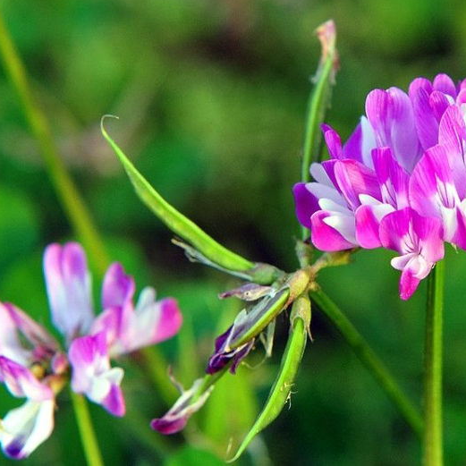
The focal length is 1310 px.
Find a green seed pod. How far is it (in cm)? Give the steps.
Location: (283, 373)
Edges: (233, 461), (309, 300)
Size in pixels = √((309 − 233)² + (461 − 300)²) = 178 px
Actual size ≈ 1.7 cm
Distance from the camera = focal length × actual size / size in pixels = 1310 × 1.7 / 178 = 12.5 cm
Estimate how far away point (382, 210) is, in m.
0.124
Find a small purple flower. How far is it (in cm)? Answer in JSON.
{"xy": [426, 178], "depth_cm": 12.3}
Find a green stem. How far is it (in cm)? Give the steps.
Location: (433, 370)
Edges: (433, 465), (438, 261)
Size in pixels = √((438 − 433)² + (465 − 261)²) = 204 px
Actual size ≈ 2.1 cm
Distance from the camera = focal length × actual size / size in pixels = 1310 × 2.1 / 204 = 13.5 cm
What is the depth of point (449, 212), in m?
0.124
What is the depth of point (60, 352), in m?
0.145
